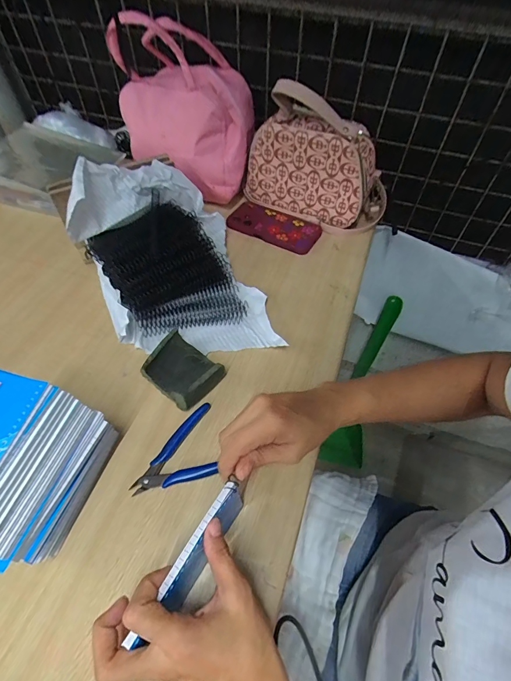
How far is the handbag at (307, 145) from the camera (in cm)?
58.1
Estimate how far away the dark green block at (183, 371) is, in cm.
44.3
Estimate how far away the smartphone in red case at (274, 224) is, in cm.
64.4
